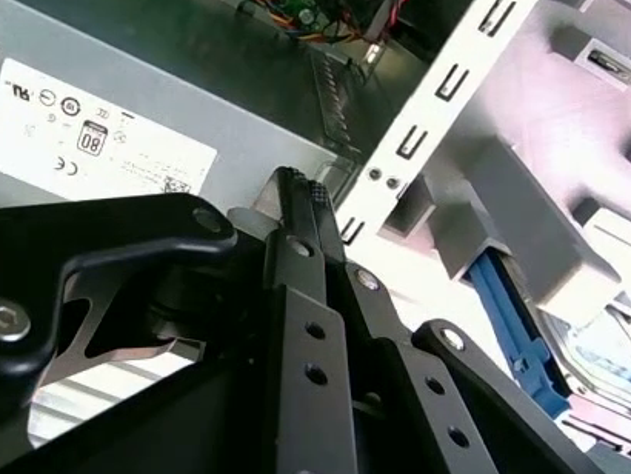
the depth at the perforated case wall at [451, 74]?
19 centimeters

Depth of the disk at [610, 357] from the viewer?
34 centimeters

Is the surface at [490, 268] or is the surface at [122, 188] the farther one from the camera?
the surface at [490, 268]

Depth of the surface at [76, 74] from the viewer?
20 centimeters

Farther one, the power-supply box at [142, 80] or the surface at [593, 368]?
the surface at [593, 368]

Can you tell how far the surface at [547, 139] is from the camera?
39 centimeters

what is distance of the surface at [351, 77] to the camera
32 centimeters

